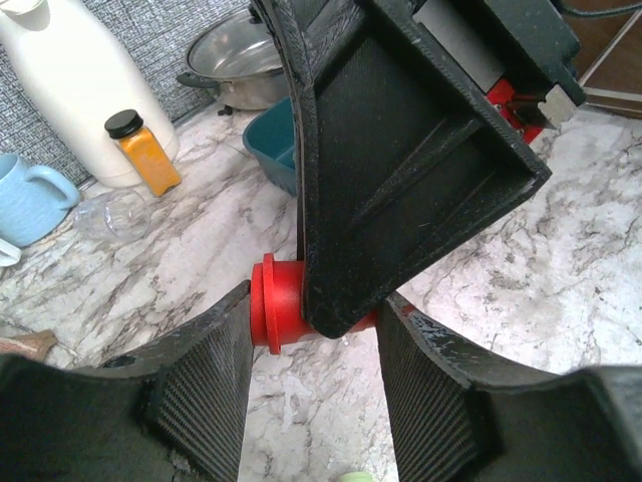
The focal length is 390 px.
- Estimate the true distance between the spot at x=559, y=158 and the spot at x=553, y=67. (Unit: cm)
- 38.6 cm
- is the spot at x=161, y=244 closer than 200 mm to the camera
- No
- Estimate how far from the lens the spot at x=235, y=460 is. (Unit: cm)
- 10.5 cm
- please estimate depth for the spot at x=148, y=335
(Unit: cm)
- 38.3 cm
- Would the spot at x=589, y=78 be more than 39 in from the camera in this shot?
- No
